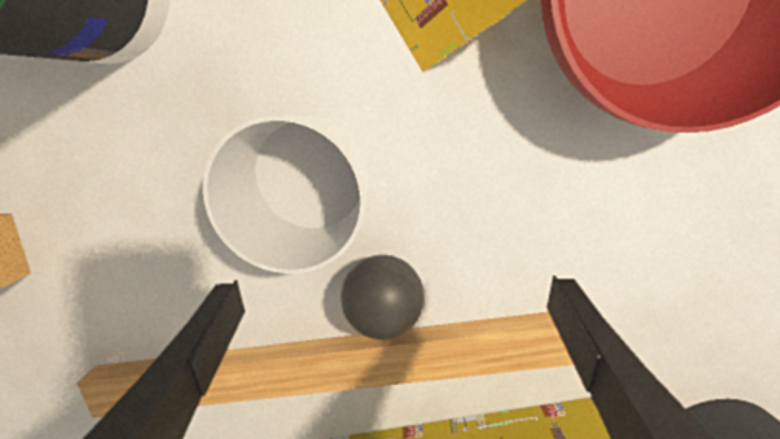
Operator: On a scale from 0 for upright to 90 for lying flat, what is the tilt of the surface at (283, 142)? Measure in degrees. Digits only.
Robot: 90
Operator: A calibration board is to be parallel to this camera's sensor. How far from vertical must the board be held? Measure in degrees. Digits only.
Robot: 72
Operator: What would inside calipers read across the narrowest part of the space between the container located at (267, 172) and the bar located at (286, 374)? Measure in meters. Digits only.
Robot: 0.06
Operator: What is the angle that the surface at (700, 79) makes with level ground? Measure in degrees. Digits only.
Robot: 45
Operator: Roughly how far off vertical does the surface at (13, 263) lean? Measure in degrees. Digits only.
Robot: 0
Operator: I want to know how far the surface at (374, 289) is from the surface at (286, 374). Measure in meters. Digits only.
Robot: 0.08
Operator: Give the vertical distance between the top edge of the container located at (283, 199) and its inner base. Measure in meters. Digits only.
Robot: 0.04
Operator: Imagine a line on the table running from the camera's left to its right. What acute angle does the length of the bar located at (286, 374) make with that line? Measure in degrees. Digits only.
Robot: 9
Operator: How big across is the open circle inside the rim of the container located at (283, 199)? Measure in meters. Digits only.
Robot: 0.06
